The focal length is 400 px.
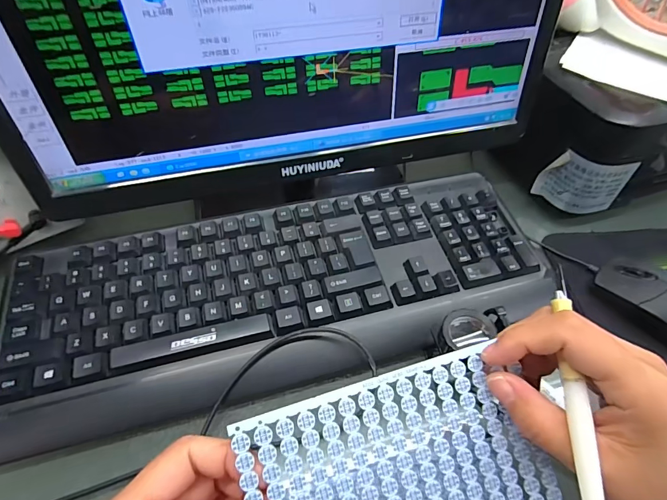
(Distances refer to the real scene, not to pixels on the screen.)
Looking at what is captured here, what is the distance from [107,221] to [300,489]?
1.127 feet

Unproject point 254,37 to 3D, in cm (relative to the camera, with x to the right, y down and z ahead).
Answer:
(-5.6, -15.1, 28.2)

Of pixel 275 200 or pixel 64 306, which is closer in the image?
pixel 64 306

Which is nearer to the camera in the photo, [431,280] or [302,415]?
[302,415]

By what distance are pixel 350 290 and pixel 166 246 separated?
161 millimetres

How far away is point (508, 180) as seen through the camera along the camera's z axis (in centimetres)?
46.1

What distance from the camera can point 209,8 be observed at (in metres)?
0.264

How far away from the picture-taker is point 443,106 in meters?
0.354

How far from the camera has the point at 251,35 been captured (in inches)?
11.04

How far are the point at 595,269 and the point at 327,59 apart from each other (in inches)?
12.02

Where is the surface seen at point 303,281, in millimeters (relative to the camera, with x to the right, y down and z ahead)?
(-24, 26, 321)

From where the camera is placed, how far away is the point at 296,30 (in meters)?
0.285

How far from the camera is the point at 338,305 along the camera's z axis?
311mm

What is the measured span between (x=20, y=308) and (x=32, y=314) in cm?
1.1

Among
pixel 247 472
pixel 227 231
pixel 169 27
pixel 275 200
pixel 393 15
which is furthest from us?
pixel 275 200

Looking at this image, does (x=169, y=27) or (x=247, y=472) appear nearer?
(x=247, y=472)

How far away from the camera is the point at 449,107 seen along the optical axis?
35.6 cm

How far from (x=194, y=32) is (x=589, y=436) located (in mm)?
326

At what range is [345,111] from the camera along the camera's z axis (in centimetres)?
53.0

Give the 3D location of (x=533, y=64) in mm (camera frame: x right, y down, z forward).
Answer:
(180, -166, 352)

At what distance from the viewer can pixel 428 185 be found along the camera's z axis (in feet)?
1.295

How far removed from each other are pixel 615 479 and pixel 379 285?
188 mm

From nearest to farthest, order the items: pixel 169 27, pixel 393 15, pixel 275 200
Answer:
1. pixel 169 27
2. pixel 393 15
3. pixel 275 200
